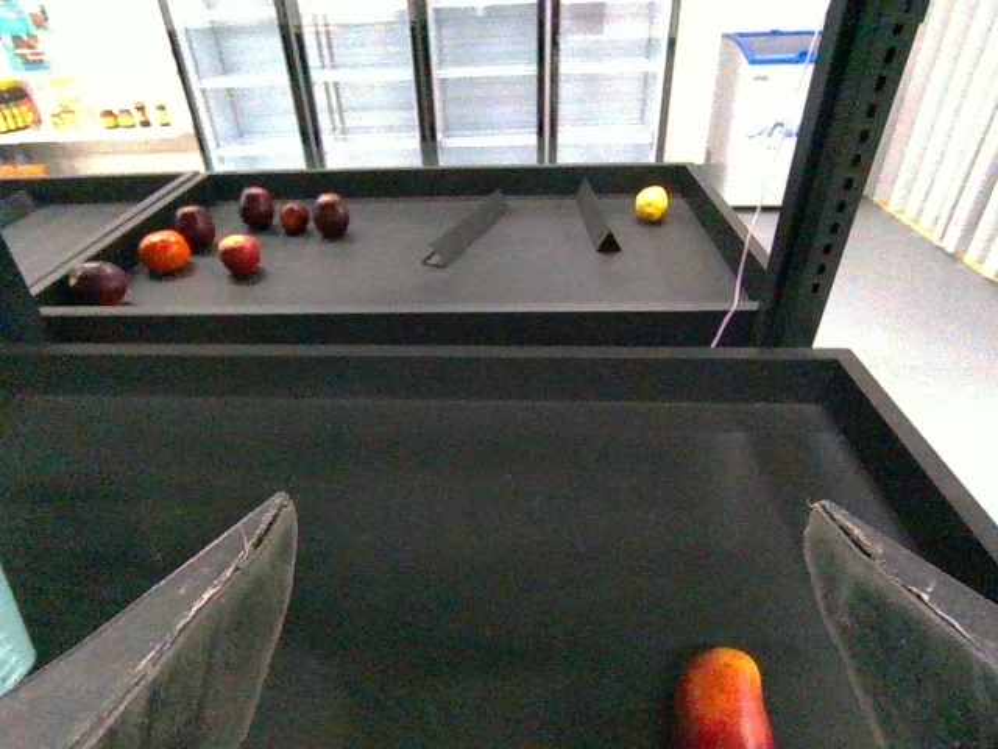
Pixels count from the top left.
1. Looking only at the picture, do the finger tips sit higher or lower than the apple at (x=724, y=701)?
In the picture, the finger tips appear higher than the apple at (x=724, y=701).
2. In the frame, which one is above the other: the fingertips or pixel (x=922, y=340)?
Pixel (x=922, y=340) appears above the fingertips in the frame.
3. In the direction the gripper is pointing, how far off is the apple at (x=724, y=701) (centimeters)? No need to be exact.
18 cm from the fingertips.
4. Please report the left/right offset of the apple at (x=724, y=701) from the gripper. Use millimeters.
Just about 145 mm to the right.
